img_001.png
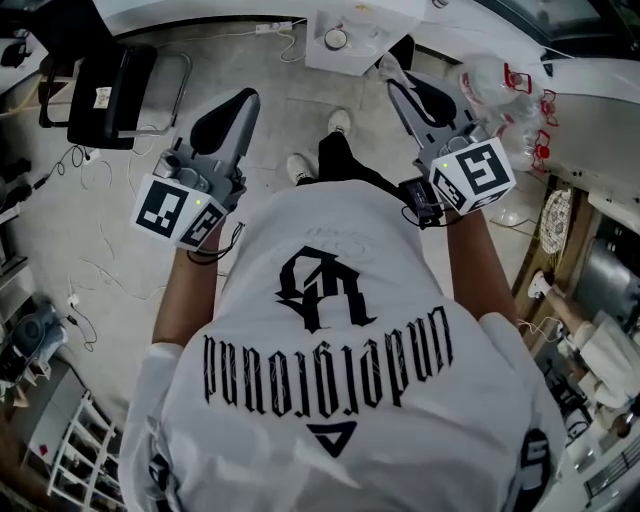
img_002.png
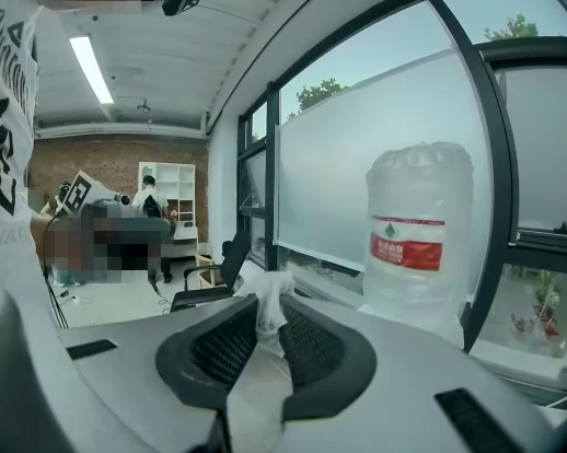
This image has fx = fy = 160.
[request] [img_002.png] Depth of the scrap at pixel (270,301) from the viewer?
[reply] It's roughly 107 millimetres from the lens.
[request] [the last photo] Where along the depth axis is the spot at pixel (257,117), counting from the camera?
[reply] Maybe 2007 millimetres.
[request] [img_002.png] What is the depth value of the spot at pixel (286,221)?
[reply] 1645 millimetres or so.
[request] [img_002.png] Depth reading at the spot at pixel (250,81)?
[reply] Somewhere near 1493 millimetres.
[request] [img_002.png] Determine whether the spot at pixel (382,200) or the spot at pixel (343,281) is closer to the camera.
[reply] The spot at pixel (382,200) is closest.
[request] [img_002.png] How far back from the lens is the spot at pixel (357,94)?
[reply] It's about 861 millimetres away.
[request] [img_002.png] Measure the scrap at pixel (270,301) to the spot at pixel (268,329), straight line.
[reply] Approximately 19 millimetres.
